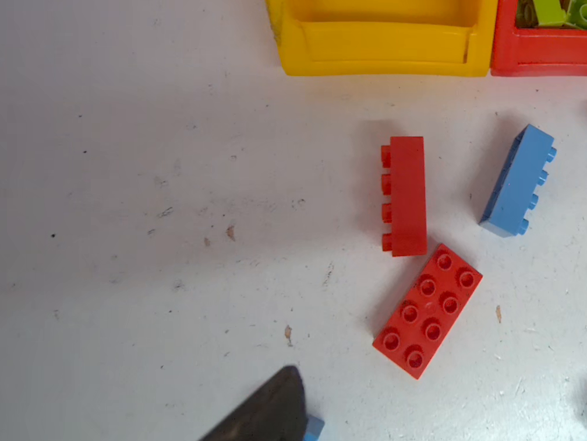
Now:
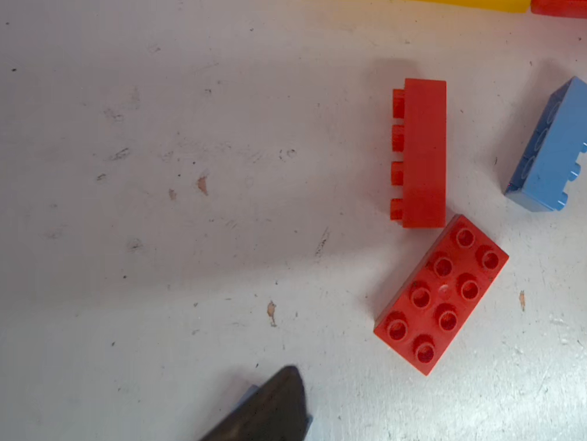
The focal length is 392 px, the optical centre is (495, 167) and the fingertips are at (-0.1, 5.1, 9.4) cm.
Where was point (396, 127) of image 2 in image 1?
[385, 176]
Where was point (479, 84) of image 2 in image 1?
[454, 135]
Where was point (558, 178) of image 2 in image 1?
[520, 208]
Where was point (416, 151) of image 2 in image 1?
[401, 193]
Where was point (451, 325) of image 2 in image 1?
[435, 335]
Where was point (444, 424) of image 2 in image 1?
[435, 424]
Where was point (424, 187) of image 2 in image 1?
[409, 222]
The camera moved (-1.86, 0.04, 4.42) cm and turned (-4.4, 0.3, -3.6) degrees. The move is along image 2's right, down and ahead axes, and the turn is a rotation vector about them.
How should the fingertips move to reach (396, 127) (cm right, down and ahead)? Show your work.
Same point in image 1: (385, 176)
Lens distortion: small, but non-square pixels can throw off triangulation
Depth by eye ≈ 18.0 cm
Right of the camera = (x - centre x) * depth / focal length = (396 - 495) * 18.0 / 392 = -4.5 cm
Down from the camera = (y - centre y) * depth / focal length = (127 - 167) * 18.0 / 392 = -1.8 cm
Offset = (right, down, depth) - fingertips = (-4.5, -1.8, 18.0) - (-0.1, 5.1, 9.4) = (-4.4, -6.9, 8.6) cm
Is that point where the fingertips would close? no
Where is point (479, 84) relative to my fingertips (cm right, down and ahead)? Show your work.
Same point in image 1: (454, 135)
Lens distortion: small
Without the rotation = (454, 135) rotated by (4.4, -0.3, 3.6) degrees = (455, 102)
Shift in x = 455 - 479 = -24 px
Pixels from centre = 455 - 495 = -40 px
Depth = (focal length * move right - pixels from centre * move ahead) / shift = (392 * (-1.86) - (-40) * 4.42) / (-24) = (-729.12 - (-176.8)) / (-24) = -552.32 / (-24) = 23.0 cm
Right of the camera ≈ -0.9 cm
Down from the camera ≈ -4.5 cm
Offset = (right, down, depth) - fingertips = (-0.9, -4.5, 23.0) - (-0.1, 5.1, 9.4) = (-0.8, -9.6, 13.6) cm
Is that point where the fingertips would close? no
